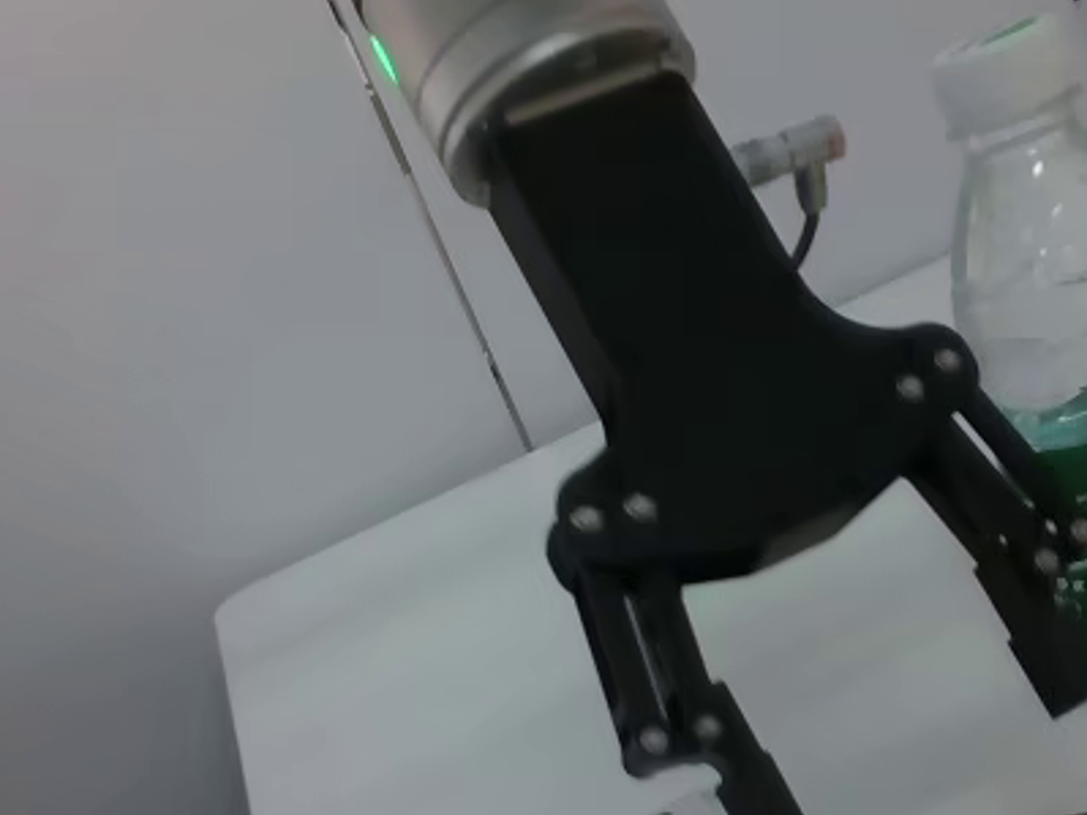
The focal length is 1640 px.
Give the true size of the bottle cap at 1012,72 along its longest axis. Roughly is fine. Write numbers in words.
Three centimetres

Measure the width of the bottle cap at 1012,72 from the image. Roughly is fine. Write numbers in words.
Two centimetres

